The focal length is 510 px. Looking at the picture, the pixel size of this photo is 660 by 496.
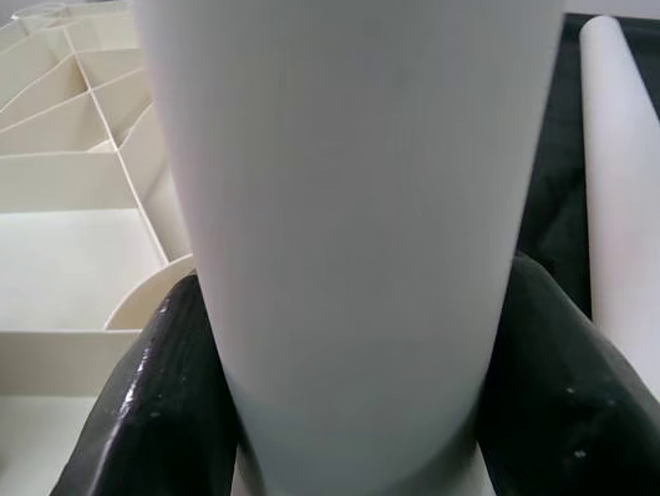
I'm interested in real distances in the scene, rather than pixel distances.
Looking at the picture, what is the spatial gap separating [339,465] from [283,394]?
13 millimetres

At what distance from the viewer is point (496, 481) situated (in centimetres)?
6.6

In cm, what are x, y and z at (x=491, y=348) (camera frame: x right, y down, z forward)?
(2.0, 1.2, 6.4)

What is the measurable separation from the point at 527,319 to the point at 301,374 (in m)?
0.028

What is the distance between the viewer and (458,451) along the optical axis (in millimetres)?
68

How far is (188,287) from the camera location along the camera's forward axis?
0.070m

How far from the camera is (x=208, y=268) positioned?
5.7cm

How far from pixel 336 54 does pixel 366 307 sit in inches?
1.02

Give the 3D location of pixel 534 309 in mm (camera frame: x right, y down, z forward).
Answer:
(25, 8, 64)

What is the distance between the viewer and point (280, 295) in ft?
0.176

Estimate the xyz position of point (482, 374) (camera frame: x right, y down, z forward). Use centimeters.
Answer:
(1.9, 1.6, 6.4)

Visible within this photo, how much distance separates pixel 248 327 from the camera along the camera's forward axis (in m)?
0.057

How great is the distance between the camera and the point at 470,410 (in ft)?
0.215

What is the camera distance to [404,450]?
0.206 feet

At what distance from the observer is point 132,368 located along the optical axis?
0.196 feet
